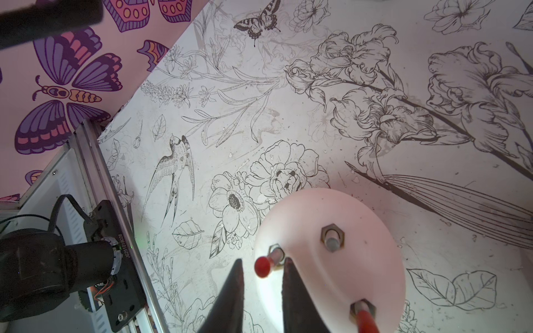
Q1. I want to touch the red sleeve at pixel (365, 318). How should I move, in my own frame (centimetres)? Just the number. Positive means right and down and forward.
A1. (5.2, 2.1, -1.0)

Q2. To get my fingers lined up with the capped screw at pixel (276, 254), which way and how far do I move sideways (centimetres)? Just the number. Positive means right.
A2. 0.9

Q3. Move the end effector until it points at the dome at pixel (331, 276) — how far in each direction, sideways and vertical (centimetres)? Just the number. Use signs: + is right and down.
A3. (4.0, 1.6)

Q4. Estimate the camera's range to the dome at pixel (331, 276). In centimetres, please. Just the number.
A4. 10.9

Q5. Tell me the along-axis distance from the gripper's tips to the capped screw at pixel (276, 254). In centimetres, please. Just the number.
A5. 2.2

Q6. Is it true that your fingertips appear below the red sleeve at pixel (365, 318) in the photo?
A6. no

